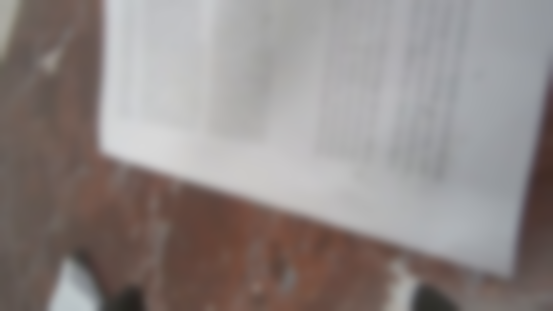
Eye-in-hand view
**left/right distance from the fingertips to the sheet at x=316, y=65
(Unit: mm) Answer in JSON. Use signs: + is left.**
{"left_mm": -25}

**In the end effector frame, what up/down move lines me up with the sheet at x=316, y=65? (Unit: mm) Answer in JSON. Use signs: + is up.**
{"up_mm": 54}

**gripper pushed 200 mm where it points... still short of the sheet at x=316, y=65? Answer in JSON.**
{"estimate": false}

